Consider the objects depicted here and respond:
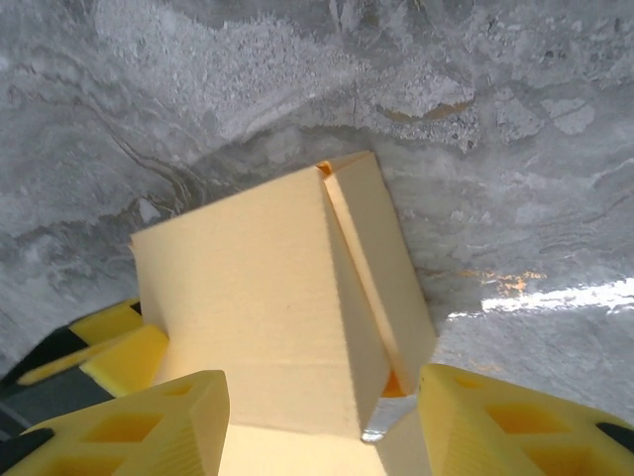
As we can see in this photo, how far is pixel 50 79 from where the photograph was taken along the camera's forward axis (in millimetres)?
279

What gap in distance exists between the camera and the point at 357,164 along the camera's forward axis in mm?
158

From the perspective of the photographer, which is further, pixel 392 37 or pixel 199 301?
pixel 199 301

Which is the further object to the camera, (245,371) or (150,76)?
(150,76)

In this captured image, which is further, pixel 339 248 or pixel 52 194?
pixel 52 194

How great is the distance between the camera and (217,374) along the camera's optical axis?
8.8cm

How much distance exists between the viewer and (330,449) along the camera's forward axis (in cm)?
14.5

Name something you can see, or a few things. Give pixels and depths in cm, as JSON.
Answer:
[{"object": "paper box", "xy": [248, 288], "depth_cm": 16.7}]

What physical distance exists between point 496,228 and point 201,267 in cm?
13.4

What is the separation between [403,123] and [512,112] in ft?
0.138

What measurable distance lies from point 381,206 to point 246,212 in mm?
59

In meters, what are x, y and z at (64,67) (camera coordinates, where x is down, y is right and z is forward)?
(-0.118, -0.176, 0.265)

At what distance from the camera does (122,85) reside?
0.798ft

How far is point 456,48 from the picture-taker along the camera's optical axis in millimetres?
145

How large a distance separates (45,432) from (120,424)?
0.012 meters

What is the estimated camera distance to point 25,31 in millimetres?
272

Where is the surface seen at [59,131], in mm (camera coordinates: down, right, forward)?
(-83, -200, 297)

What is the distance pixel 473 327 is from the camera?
0.604 feet
